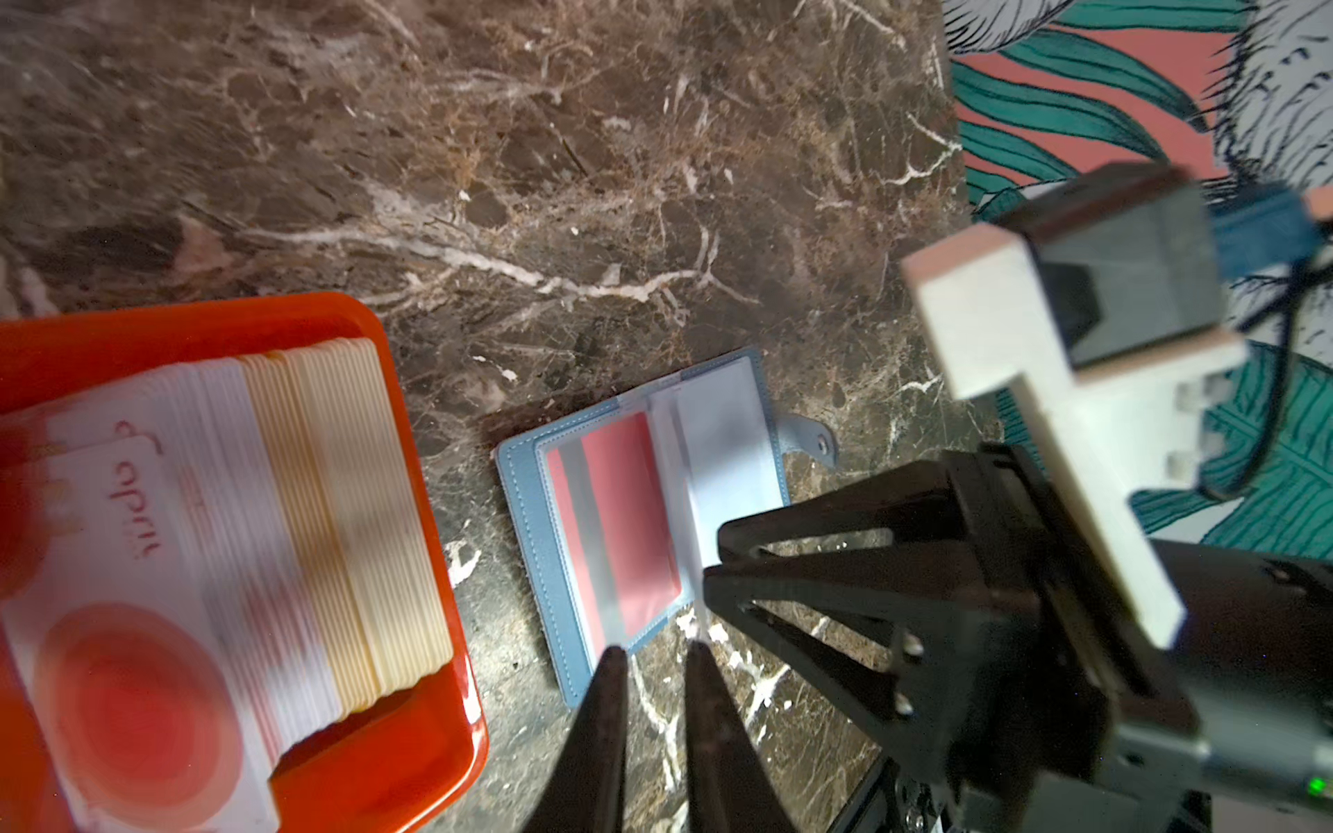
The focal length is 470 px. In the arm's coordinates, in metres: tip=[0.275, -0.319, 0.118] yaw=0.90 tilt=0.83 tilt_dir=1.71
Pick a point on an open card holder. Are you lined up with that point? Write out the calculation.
Open card holder: at (522, 505)
Spot straight below the gripper: (479, 570)
Gap right in the picture ≈ 0.013 m
Gap up in the picture ≈ 0.023 m
Picture right, in the arm's axes = (cos(yaw), sin(yaw)) = (cos(0.90), sin(0.90)) = (0.622, 0.783)
Picture up, in the arm's axes = (-sin(yaw), cos(yaw)) = (-0.783, 0.622)
Move = gap right × picture right + gap up × picture up = 0.013 × (0.622, 0.783) + 0.023 × (-0.783, 0.622) = (-0.010, 0.024) m
Target = tip + move = (0.275, -0.319) + (-0.010, 0.024) = (0.265, -0.295) m
Length of the move = √((-0.010)² + 0.024²) = 0.026 m
Lined up (within 0.02 m)? 0.026 ≥ 0.02, so no
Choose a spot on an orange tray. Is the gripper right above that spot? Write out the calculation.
Orange tray: at (182, 324)
Spot straight below the gripper: (479, 570)
Gap right in the picture ≈ -0.080 m
Gap up in the picture ≈ 0.068 m
Picture right, in the arm's axes = (cos(yaw), sin(yaw)) = (cos(0.90), sin(0.90)) = (0.622, 0.783)
Picture up, in the arm's axes = (-sin(yaw), cos(yaw)) = (-0.783, 0.622)
Move = gap right × picture right + gap up × picture up = -0.080 × (0.622, 0.783) + 0.068 × (-0.783, 0.622) = (-0.103, -0.020) m
Target = tip + move = (0.275, -0.319) + (-0.103, -0.020) = (0.172, -0.339) m
Length of the move = √((-0.103)² + (-0.020)²) = 0.105 m
Lined up (within 0.02 m)? 0.105 ≥ 0.02, so no
